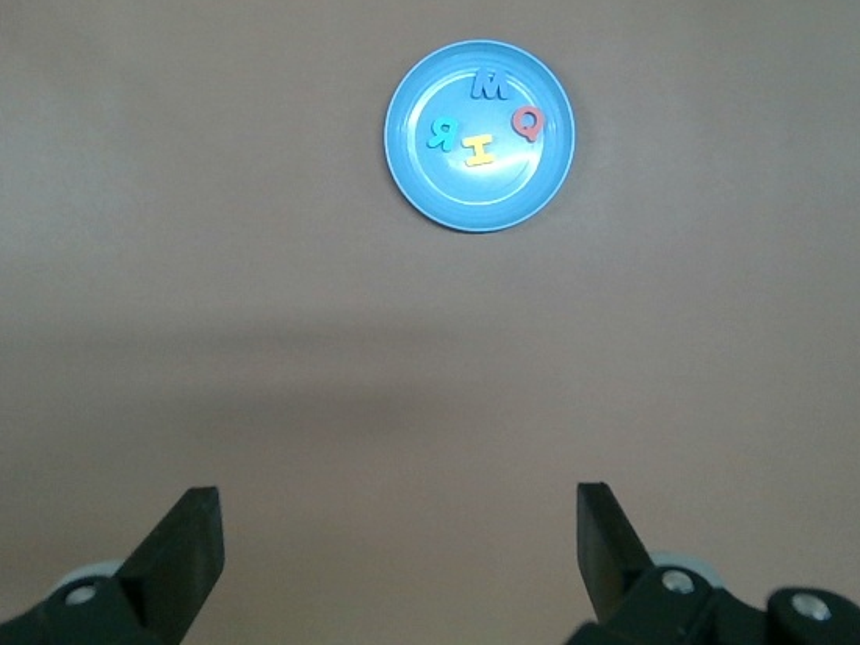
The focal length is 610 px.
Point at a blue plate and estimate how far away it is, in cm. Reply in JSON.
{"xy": [479, 125], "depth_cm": 64.3}
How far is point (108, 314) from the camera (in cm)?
66.4
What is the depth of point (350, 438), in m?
0.667
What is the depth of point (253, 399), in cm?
66.7
